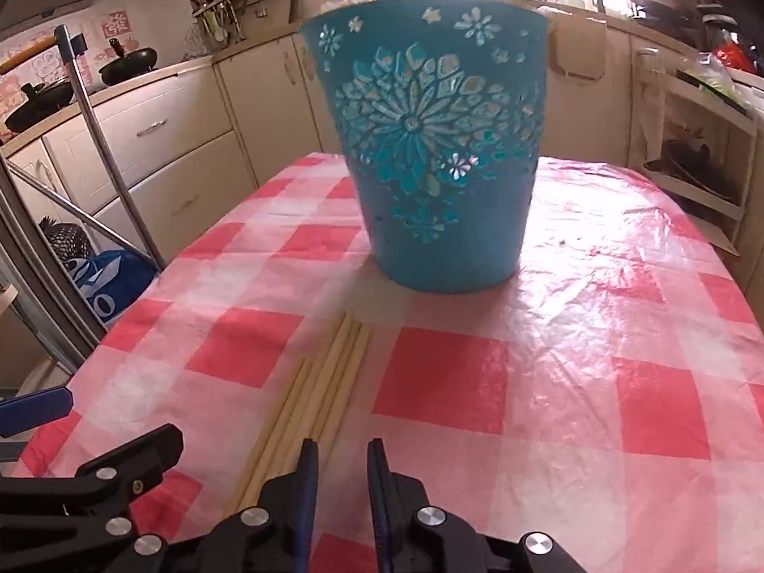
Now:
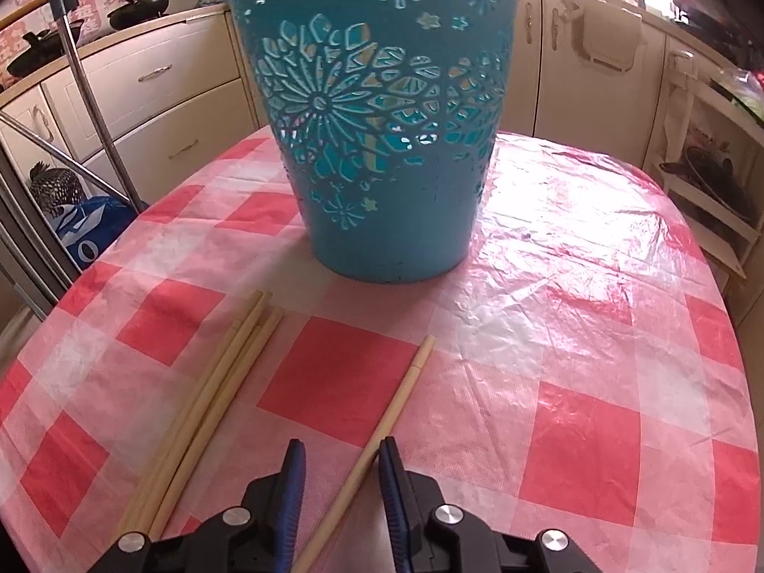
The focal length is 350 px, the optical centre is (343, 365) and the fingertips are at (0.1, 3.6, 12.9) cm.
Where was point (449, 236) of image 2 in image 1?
[512, 244]
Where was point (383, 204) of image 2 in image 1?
[462, 216]
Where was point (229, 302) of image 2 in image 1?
[310, 323]
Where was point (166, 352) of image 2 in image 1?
[251, 375]
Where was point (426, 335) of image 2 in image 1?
[510, 331]
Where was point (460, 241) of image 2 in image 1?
[517, 250]
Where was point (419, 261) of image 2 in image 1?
[489, 269]
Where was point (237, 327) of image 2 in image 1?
[328, 344]
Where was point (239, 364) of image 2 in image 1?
[341, 378]
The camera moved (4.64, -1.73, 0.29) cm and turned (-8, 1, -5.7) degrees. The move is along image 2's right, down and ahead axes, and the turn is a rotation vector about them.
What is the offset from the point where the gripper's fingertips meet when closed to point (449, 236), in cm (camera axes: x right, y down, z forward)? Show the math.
Match in image 1: (512, 244)
Lens distortion: too large to triangulate
Depth: about 16.1 cm
Right of the camera: about 5.4 cm
Down from the camera: about -6.5 cm
From the fingertips = (right, down, depth) - fingertips = (5.4, -6.5, 16.1) - (0.1, 3.6, 12.9) = (5.3, -10.1, 3.2) cm
Would closing now pinch that exact spot? no
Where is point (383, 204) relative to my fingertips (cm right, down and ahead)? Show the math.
Match in image 1: (462, 216)
Lens distortion: too large to triangulate
Depth: about 13.9 cm
Right of the camera: about 1.7 cm
Down from the camera: about -7.0 cm
From the fingertips = (right, down, depth) - fingertips = (1.7, -7.0, 13.9) - (0.1, 3.6, 12.9) = (1.6, -10.6, 1.0) cm
Would closing now pinch that exact spot? no
